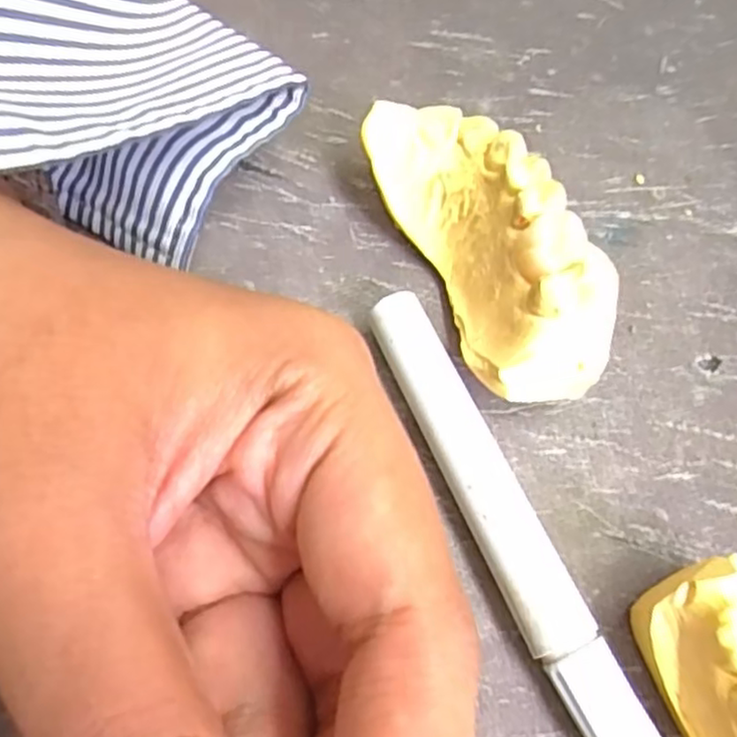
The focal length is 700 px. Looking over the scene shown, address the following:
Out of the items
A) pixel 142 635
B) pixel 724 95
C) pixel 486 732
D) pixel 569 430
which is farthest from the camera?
pixel 724 95

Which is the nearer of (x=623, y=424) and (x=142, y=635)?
(x=142, y=635)

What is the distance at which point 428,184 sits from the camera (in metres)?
0.149

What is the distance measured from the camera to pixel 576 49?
181 mm

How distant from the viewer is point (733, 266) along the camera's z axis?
0.509 ft

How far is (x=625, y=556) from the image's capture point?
133 millimetres

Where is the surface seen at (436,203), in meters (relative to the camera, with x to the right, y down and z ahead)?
(0.015, -0.035, 0.150)

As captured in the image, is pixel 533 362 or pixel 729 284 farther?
pixel 729 284

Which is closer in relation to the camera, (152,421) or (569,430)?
(152,421)

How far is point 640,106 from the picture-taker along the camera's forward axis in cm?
17.2

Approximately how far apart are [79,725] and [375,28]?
174mm

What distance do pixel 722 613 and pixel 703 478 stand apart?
0.120 feet

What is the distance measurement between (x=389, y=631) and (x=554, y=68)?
0.152m

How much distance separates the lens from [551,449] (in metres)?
0.141

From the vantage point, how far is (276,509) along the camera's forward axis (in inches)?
3.65

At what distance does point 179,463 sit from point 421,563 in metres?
0.034

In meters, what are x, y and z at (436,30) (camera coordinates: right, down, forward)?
(0.018, -0.089, 0.184)

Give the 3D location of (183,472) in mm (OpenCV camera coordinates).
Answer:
(-24, 13, 91)

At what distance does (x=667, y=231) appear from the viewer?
0.160 m

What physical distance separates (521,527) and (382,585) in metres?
0.052

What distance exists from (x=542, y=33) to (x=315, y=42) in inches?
2.34

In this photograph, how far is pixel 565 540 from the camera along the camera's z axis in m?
0.134

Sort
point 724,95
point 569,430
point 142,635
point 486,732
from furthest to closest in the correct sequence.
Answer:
point 724,95, point 569,430, point 486,732, point 142,635
